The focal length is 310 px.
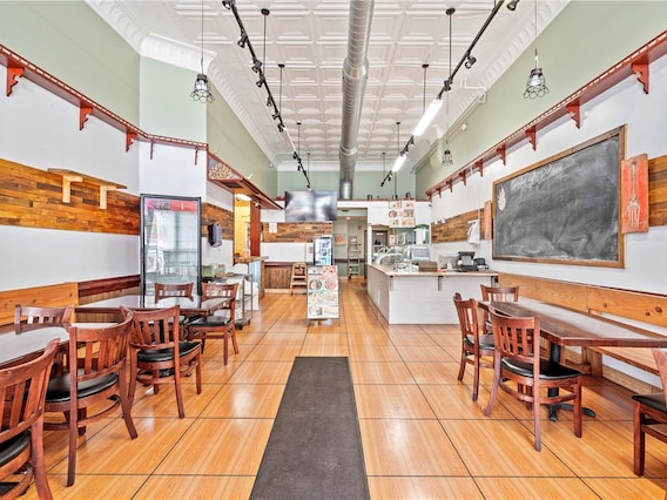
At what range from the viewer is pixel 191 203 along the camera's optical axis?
5243 mm

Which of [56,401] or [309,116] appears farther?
[309,116]

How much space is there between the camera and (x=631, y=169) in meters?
3.14

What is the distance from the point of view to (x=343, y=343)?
195 inches

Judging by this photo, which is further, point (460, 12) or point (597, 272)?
point (460, 12)

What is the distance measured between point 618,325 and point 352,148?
7.28 meters

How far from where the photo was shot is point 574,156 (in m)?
4.03

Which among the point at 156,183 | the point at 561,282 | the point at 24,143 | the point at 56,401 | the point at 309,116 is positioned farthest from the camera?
the point at 309,116

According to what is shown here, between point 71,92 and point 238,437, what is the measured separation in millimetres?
4127

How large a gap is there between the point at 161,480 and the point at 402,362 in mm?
2898

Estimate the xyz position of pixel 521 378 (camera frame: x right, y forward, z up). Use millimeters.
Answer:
(1498, 2493, -1021)

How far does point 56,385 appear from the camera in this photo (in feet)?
7.18

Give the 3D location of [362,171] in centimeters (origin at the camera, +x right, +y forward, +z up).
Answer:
(123, 1337, 333)

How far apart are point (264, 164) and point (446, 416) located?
399 inches

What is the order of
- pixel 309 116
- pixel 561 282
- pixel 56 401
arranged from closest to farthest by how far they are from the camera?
pixel 56 401 → pixel 561 282 → pixel 309 116

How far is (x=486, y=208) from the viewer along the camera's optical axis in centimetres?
634

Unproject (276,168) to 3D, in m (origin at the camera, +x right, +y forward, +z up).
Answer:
(-2.33, 12.90, 3.35)

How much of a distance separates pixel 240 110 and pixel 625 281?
8126 millimetres

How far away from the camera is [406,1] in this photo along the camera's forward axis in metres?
4.64

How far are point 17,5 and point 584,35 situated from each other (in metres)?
6.29

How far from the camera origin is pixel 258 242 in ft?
34.8

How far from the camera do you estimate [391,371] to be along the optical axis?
3826 mm

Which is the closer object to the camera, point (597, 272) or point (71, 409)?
point (71, 409)
